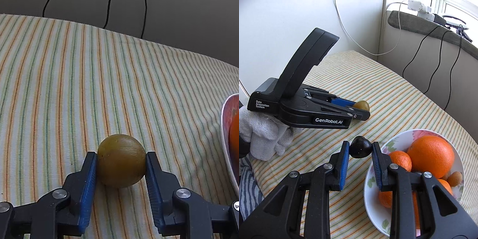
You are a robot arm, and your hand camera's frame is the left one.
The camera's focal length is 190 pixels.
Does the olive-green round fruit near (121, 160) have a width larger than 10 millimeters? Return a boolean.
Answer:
True
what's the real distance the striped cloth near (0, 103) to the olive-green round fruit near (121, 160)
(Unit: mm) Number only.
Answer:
102
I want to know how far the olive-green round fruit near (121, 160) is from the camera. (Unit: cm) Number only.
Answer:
10.8
